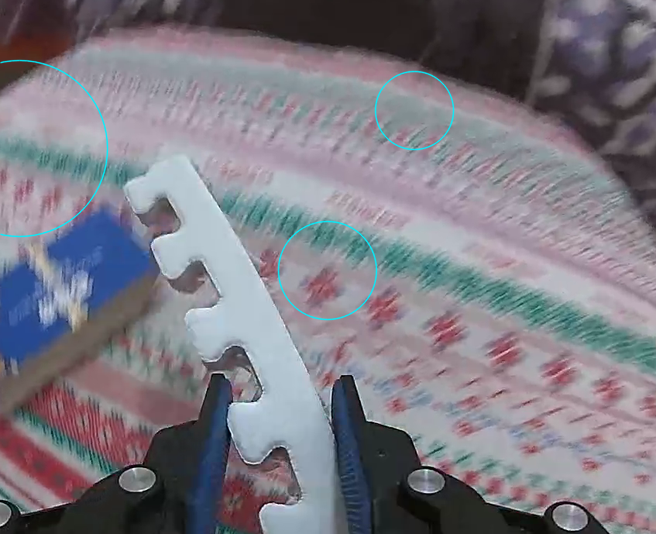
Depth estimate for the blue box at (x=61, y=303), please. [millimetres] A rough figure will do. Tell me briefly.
It's 188 millimetres away.
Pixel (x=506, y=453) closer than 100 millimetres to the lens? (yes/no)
no
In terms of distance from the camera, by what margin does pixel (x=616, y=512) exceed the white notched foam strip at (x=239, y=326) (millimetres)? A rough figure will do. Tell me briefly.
38 millimetres farther.
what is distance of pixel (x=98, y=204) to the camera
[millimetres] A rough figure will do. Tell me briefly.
It's roughly 243 millimetres from the lens.
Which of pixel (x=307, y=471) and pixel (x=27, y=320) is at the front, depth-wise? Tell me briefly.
Pixel (x=307, y=471), it seems.
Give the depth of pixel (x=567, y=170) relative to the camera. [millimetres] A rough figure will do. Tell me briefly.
284 millimetres or so.
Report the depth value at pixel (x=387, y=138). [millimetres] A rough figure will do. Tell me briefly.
The camera is 278 millimetres from pixel (x=387, y=138).
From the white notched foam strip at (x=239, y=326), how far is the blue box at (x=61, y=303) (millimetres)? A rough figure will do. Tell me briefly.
Straight line: 118 millimetres.
